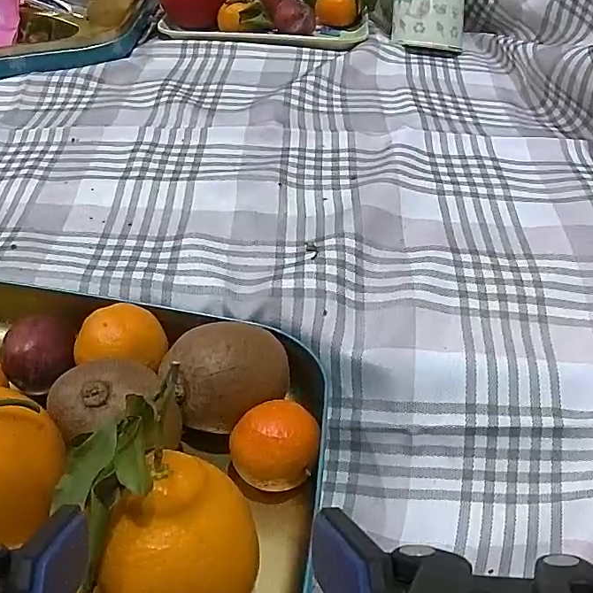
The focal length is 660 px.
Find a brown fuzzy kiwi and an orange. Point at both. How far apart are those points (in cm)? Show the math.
Brown fuzzy kiwi: pixel (231, 364), depth ≈ 27.8 cm
Orange: pixel (177, 575), depth ≈ 19.3 cm
Offset across the image ≈ 6.7 cm
Depth offset = 27.8 - 19.3 = 8.5 cm
Straight-line distance = √(offset across the image² + depth offset²) = √(6.7² + 8.5²) = 10.8 cm
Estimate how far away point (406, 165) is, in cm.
38.4
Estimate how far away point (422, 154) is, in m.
0.397
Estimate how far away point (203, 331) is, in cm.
29.4
